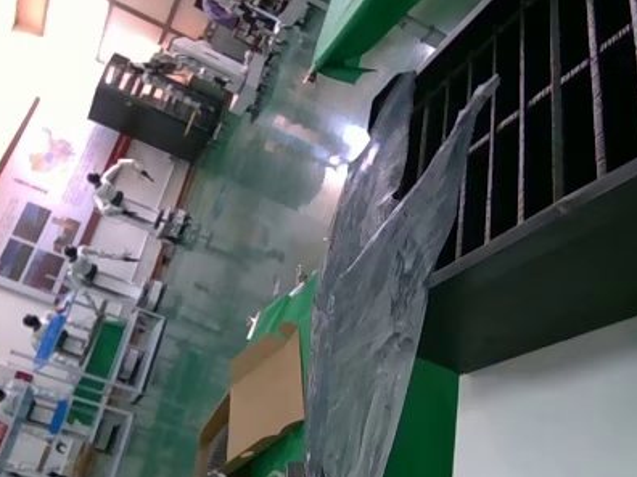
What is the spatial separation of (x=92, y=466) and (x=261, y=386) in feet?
19.505

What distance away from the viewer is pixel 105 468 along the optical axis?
6226 mm

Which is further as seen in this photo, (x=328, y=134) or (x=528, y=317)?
(x=328, y=134)

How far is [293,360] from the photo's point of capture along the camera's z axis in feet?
3.894

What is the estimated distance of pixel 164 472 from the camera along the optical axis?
451.6 cm

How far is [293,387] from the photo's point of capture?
3.705 ft

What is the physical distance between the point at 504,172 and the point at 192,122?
781.2cm

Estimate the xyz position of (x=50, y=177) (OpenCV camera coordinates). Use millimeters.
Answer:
(-3504, -798, 8068)

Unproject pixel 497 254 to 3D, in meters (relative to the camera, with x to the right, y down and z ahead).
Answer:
(0.134, 0.012, 0.483)

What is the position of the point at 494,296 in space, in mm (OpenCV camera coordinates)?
(147, 49, 539)

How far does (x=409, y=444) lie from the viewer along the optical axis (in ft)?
3.058

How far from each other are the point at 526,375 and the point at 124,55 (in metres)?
8.739

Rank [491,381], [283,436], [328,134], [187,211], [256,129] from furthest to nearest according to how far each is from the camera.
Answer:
1. [187,211]
2. [256,129]
3. [328,134]
4. [283,436]
5. [491,381]

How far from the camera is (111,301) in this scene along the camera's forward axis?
7106 mm

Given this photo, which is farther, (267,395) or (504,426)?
(267,395)

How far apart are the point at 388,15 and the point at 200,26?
6965 millimetres

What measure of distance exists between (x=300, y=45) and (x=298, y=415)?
17.882 feet

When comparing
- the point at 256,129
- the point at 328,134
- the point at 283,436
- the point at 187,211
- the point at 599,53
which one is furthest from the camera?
the point at 187,211

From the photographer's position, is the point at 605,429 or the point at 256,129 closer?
the point at 605,429

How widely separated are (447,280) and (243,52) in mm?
7310

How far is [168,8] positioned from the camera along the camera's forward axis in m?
8.071

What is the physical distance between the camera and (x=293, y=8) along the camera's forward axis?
19.728 ft

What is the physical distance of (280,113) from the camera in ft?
18.599
